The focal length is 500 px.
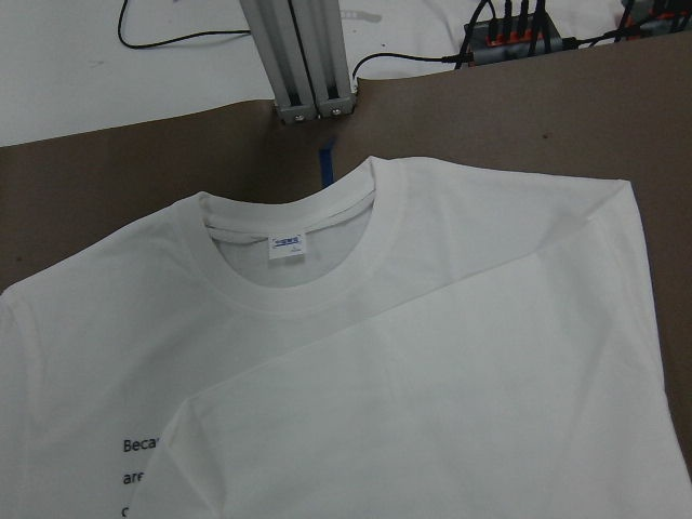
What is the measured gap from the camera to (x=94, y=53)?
0.628m

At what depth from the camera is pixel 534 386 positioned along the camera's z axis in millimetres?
362

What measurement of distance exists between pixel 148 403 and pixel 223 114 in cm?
25.7

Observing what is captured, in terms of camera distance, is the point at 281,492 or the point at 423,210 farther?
the point at 423,210

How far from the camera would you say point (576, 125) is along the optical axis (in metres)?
0.419

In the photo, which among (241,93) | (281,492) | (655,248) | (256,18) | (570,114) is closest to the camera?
(256,18)

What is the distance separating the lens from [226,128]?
45.2 centimetres

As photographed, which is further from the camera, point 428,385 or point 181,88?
point 181,88

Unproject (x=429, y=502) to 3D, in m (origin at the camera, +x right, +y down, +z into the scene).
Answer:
(0.057, 0.169, 0.345)

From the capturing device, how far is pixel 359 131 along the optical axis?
43.7cm

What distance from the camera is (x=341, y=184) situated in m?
0.424

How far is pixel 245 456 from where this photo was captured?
0.368 m

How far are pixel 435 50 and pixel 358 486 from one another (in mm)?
467

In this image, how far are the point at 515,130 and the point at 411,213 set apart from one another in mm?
115

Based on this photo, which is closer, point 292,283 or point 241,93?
point 292,283

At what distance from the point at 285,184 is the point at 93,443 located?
0.836ft

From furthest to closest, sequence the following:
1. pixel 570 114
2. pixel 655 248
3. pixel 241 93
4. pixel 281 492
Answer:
pixel 241 93 → pixel 570 114 → pixel 655 248 → pixel 281 492

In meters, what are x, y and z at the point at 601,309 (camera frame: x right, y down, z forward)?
(0.190, 0.039, 0.373)

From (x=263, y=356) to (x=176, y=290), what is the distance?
0.093 m

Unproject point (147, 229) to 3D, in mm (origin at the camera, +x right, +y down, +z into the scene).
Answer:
(-172, -24, 430)

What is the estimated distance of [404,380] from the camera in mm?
373

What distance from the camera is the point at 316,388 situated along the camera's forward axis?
14.87 inches

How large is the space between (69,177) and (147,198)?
81mm
